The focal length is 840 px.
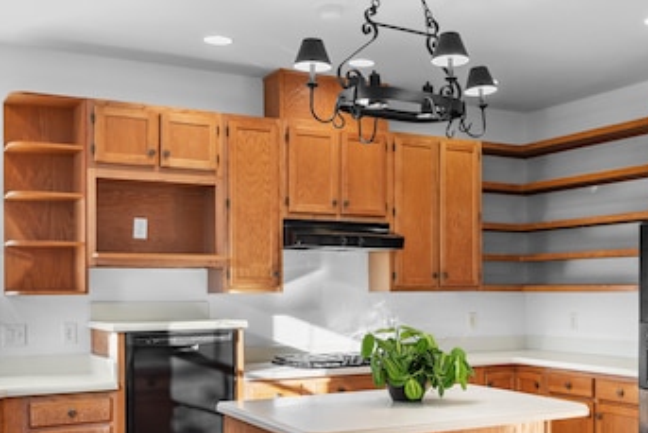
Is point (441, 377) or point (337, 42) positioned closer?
point (441, 377)

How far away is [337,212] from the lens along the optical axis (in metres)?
5.10

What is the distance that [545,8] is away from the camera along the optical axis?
155 inches

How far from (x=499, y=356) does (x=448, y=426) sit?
286cm

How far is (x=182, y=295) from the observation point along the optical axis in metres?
4.96

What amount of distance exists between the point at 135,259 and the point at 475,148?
240cm

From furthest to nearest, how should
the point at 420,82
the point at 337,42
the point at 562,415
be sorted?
1. the point at 420,82
2. the point at 337,42
3. the point at 562,415

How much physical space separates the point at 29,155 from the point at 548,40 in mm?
2840

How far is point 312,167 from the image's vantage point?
503 cm

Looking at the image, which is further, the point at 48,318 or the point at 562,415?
the point at 48,318

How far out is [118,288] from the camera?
4815 millimetres

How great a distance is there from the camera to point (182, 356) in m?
4.39

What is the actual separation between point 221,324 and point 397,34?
5.81ft

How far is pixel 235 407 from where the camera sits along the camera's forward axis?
10.1ft

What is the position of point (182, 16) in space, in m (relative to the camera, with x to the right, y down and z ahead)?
(-0.67, -0.95, 4.17)

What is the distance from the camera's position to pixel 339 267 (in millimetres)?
5430

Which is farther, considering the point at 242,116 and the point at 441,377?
the point at 242,116

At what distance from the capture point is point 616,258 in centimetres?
526

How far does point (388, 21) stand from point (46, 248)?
220 centimetres

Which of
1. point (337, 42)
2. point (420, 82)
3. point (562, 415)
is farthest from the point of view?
point (420, 82)

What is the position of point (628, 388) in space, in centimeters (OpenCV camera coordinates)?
(170, 96, 449)

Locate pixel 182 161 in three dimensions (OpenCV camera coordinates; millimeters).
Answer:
(-772, -295, 4730)

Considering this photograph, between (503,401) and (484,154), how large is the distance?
318 cm
